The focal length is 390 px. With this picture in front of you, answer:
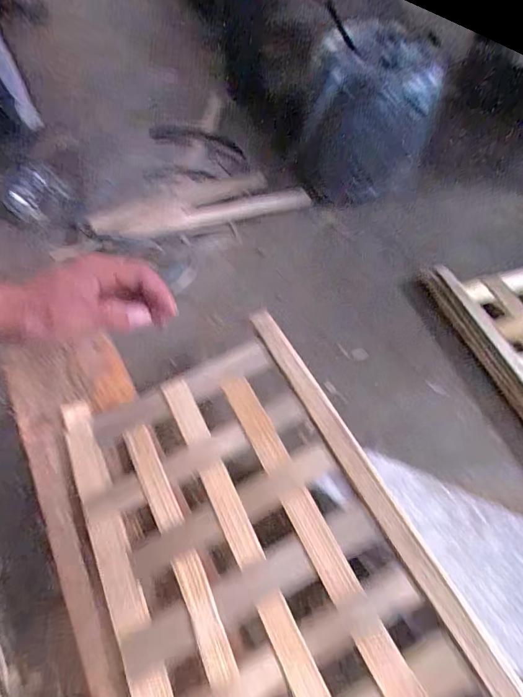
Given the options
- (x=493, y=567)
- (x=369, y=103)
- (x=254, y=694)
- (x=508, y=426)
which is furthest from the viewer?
(x=369, y=103)

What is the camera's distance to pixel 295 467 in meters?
0.341

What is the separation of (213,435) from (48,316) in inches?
6.71

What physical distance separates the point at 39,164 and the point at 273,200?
1.169ft

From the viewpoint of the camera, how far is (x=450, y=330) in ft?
1.504

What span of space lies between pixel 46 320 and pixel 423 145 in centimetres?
55.1

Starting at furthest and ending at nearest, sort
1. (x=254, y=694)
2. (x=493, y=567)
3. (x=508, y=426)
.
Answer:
(x=508, y=426) > (x=493, y=567) > (x=254, y=694)

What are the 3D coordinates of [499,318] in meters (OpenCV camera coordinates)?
(0.290, -0.037, 0.479)

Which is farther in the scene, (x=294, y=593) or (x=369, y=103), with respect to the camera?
(x=369, y=103)

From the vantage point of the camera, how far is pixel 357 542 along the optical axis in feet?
1.010

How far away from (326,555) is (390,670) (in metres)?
0.078

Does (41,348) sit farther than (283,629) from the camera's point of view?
Yes

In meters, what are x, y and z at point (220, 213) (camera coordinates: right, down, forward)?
(-0.063, -0.207, 0.604)

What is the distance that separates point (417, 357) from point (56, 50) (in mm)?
863

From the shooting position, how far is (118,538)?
322mm

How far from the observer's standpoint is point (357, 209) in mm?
626

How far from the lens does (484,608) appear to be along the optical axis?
0.946 ft

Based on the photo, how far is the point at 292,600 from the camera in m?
0.291

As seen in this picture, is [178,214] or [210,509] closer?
[210,509]

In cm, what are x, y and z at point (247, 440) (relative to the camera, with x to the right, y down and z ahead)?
(-1.3, 8.4, 35.8)

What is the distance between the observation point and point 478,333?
1.468 feet

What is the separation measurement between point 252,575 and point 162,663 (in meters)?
0.081

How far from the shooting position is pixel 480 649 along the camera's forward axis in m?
0.270
